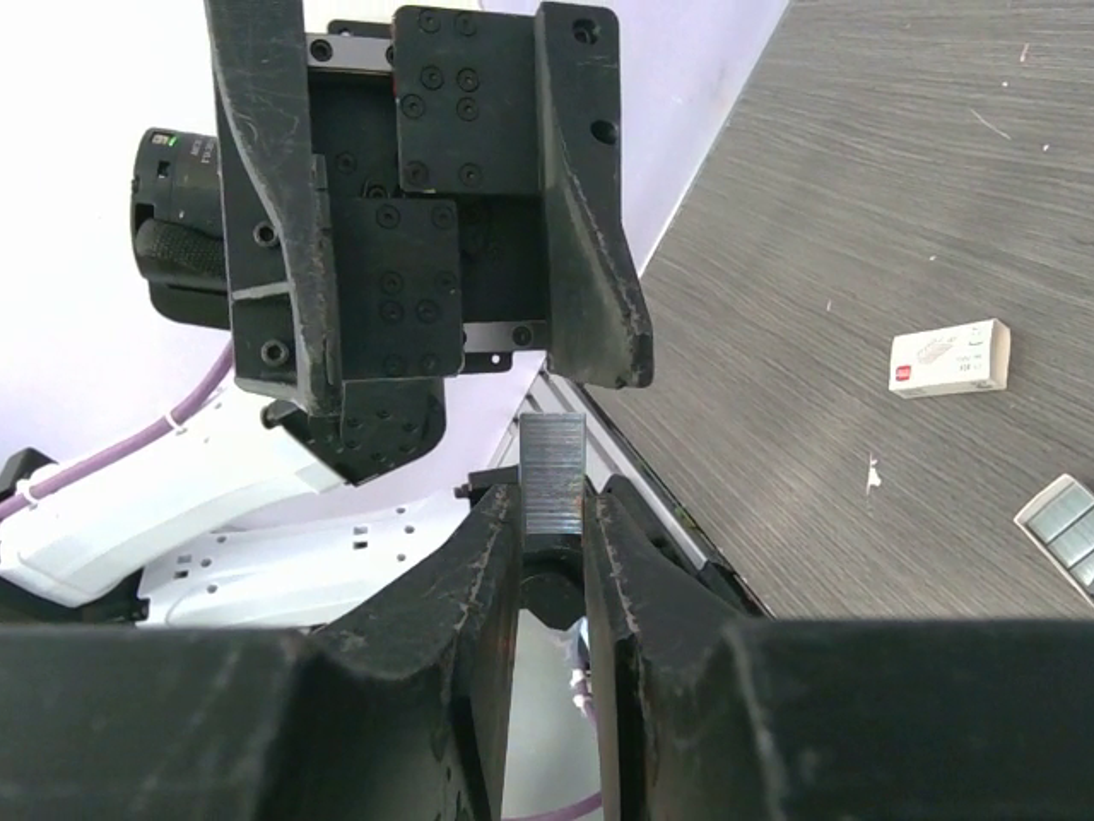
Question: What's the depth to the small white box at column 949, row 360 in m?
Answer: 0.364 m

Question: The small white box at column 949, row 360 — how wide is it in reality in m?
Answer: 0.033 m

